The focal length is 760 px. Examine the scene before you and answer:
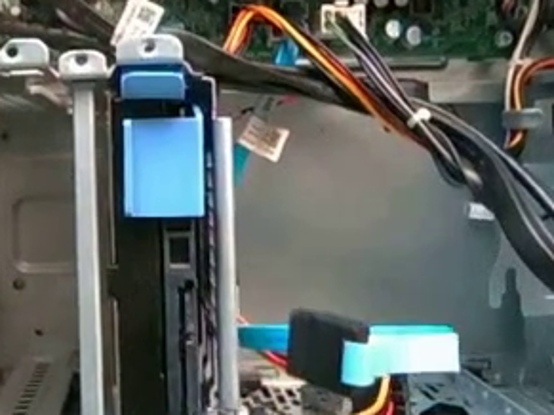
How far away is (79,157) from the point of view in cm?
19.5

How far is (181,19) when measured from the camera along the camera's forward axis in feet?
1.082

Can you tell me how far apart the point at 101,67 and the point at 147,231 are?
0.045 metres

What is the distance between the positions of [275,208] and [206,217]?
0.159 metres

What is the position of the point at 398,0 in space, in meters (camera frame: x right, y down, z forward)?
(0.052, -0.090, 0.337)

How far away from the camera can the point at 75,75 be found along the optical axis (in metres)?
0.189

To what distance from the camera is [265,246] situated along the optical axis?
366 millimetres

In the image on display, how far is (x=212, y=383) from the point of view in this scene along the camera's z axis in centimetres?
21.1

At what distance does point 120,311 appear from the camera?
7.91 inches

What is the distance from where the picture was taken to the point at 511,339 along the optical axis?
1.257 feet

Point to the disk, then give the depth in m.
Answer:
(160, 273), 0.203 m

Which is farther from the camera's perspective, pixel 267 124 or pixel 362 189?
pixel 362 189

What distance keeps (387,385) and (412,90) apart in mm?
184

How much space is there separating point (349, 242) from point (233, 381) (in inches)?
6.65

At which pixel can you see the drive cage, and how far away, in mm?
(39,273), 341 mm

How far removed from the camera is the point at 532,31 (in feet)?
1.146

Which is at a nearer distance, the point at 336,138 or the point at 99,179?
the point at 99,179

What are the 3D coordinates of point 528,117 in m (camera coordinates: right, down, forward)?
(0.101, -0.037, 0.327)

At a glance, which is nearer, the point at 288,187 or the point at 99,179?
the point at 99,179
